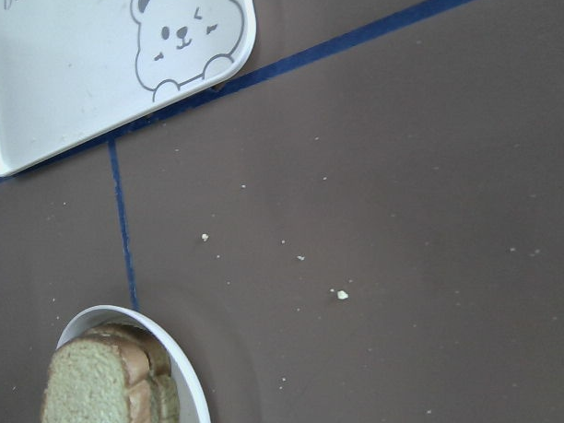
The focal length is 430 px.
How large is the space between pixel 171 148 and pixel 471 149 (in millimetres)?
232

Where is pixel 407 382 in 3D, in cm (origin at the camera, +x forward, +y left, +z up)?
(26.6, -7.8, -10.7)

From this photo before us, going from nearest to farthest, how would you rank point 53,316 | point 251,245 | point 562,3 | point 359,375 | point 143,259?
point 562,3 < point 359,375 < point 251,245 < point 143,259 < point 53,316

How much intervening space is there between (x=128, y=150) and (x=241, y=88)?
5.25 inches

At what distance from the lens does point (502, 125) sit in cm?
23.0

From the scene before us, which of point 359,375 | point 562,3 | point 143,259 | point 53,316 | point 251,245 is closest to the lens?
point 562,3

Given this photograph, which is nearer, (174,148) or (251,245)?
(251,245)

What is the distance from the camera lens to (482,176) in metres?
0.237

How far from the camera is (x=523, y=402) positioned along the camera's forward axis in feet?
0.763

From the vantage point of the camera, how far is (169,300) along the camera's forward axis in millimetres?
370

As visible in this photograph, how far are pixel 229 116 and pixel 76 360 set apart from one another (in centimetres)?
24.0

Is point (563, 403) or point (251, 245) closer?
point (563, 403)

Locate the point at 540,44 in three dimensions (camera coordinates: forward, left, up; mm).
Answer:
(218, -134, 86)

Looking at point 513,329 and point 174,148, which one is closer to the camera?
point 513,329

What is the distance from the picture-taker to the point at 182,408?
36.7 cm

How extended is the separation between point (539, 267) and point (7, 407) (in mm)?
603

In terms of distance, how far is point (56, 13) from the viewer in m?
0.427

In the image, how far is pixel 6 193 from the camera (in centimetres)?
49.9

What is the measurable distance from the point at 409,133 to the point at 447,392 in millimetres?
156

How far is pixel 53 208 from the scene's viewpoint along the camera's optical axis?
0.451 meters

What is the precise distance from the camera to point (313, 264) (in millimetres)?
295

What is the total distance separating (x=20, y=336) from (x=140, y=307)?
0.219m

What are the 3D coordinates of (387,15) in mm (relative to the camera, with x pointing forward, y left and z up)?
(258, -64, 120)
